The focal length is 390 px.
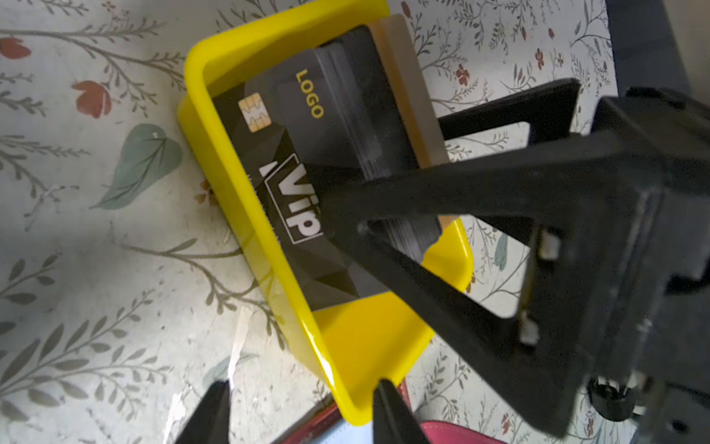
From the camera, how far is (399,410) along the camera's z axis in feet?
0.29

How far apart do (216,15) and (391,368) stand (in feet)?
0.48

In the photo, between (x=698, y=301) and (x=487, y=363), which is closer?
(x=698, y=301)

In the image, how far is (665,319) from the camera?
9.1 centimetres

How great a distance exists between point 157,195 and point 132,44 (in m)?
0.05

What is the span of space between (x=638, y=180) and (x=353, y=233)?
7.0 centimetres

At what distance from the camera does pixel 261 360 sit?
16.2cm

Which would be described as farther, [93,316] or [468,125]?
[468,125]

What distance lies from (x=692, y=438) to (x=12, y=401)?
17.0 centimetres

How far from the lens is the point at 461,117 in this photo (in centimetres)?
17.6

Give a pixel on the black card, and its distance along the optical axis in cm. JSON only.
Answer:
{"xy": [285, 159], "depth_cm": 13.3}

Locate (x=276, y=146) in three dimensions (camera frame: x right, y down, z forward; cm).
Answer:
(-2.8, -2.5, 13.1)

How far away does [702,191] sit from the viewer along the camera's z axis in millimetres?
77

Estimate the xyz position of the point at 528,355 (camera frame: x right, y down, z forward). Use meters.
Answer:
(0.041, 0.029, 0.104)

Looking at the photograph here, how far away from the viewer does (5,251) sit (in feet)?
0.33

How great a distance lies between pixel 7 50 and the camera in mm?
97

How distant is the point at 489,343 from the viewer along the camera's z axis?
111mm

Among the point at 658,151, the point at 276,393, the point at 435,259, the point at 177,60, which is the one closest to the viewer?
the point at 658,151
